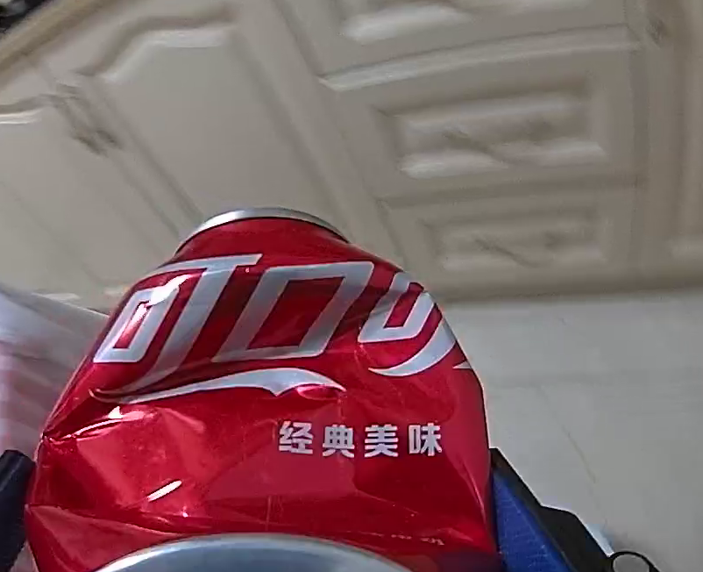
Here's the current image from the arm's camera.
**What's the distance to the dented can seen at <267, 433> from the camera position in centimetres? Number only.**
9.6

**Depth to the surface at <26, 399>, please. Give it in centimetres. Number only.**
24.6

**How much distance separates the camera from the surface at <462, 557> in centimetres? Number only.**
9.0

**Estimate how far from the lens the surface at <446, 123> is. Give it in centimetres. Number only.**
69.3

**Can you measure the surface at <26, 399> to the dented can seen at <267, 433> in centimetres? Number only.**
21.9

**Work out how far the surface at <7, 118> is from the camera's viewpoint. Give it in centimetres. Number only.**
78.6

